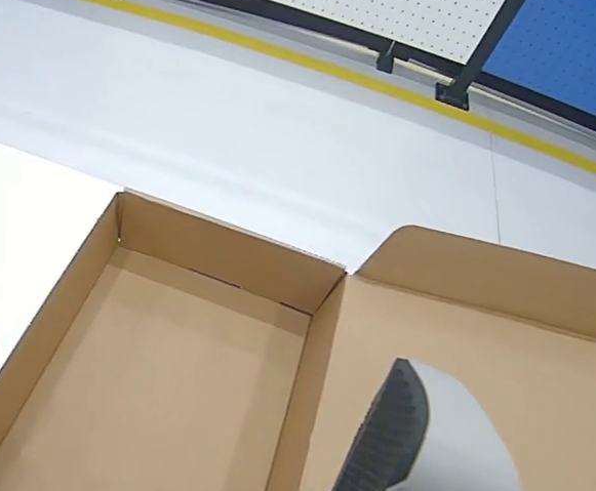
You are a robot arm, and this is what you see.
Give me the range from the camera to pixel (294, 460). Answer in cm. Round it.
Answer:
33 cm.
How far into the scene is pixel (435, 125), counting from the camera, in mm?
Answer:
1877 mm.
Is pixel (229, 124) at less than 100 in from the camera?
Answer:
Yes.
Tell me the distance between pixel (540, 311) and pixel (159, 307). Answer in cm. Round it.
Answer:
30 cm.
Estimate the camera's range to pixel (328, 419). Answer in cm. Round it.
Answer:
33 cm.
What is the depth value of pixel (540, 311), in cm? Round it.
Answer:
43 cm.
